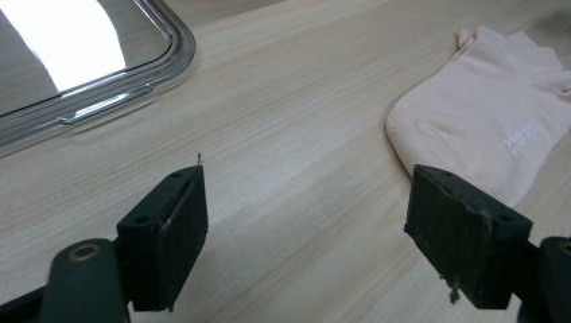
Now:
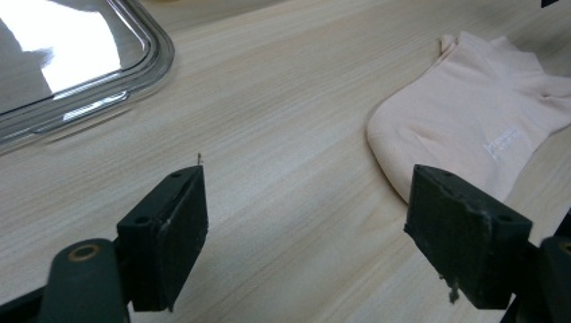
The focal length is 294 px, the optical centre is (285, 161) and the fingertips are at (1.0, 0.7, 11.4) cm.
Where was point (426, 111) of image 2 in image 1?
[445, 106]
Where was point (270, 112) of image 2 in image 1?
[290, 105]
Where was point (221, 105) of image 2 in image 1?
[242, 98]
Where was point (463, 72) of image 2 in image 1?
[482, 66]
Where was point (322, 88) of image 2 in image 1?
[341, 81]
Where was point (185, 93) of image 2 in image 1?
[207, 86]
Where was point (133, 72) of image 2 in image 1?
[155, 65]
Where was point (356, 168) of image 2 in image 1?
[376, 162]
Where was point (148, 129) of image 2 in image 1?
[172, 121]
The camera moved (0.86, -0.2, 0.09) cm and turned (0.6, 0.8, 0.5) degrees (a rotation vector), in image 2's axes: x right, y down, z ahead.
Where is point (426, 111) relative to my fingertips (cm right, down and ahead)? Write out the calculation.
Match in image 1: (445, 106)
Lens distortion: small
Corrected for the turn = (445, 106) rotated by (-0.6, -0.8, -0.5) degrees = (439, 108)
Disparity in x = 439 - 426 = 13 px
Pixels from centre = 439 - 285 = 154 px
Depth = (focal length · move right - pixels from centre · move ahead) / disparity = (294 · 0.86 - 154 · 0.09) / 13 = (252.84 - 13.86) / 13 = 238.98 / 13 = 18.4 cm
Right of the camera = (x - centre x) · depth / focal length = (426 - 285) · 18.4 / 294 = 8.8 cm
Down from the camera = (y - centre y) · depth / focal length = (111 - 161) · 18.4 / 294 = -3.1 cm
Offset = (right, down, depth) - fingertips = (8.8, -3.1, 18.4) - (1.0, 0.7, 11.4) = (7.8, -3.8, 7.0) cm
Would the fingertips close on that exact spot? no
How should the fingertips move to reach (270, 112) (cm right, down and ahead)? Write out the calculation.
Match in image 1: (290, 105)
Lens distortion: small
Corrected for the turn = (290, 105) rotated by (-0.6, -0.8, -0.5) degrees = (285, 108)
Disparity in x = 285 - 270 = 15 px
Pixels from centre = 285 - 285 = 0 px
Depth = (focal length · move right - pixels from centre · move ahead) / disparity = (294 · 0.86 - 0 · 0.09) / 15 = (252.84 - 0) / 15 = 252.84 / 15 = 16.9 cm
Right of the camera = (x - centre x) · depth / focal length = (270 - 285) · 16.9 / 294 = -0.9 cm
Down from the camera = (y - centre y) · depth / focal length = (112 - 161) · 16.9 / 294 = -2.8 cm
Offset = (right, down, depth) - fingertips = (-0.9, -2.8, 16.9) - (1.0, 0.7, 11.4) = (-1.9, -3.5, 5.5) cm
Would the fingertips close on that exact spot? no
